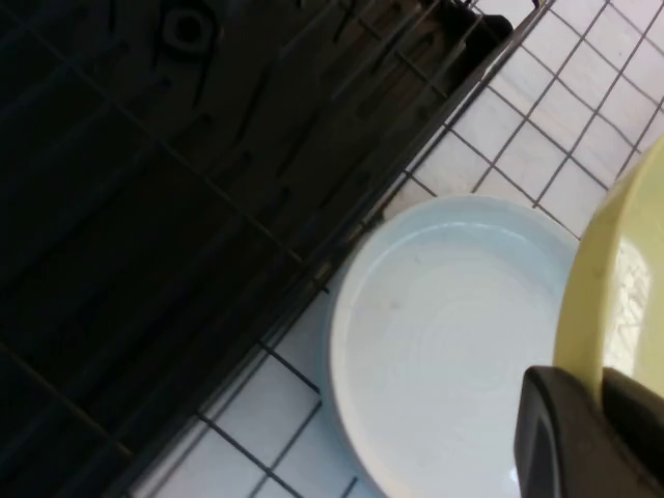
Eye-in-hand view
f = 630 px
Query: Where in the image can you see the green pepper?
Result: green pepper not found
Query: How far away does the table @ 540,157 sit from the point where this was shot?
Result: roughly 464mm
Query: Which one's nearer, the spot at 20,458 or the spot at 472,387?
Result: the spot at 20,458
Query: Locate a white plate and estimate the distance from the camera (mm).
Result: 447,342, 386mm
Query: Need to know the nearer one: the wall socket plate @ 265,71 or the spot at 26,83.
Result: not in view
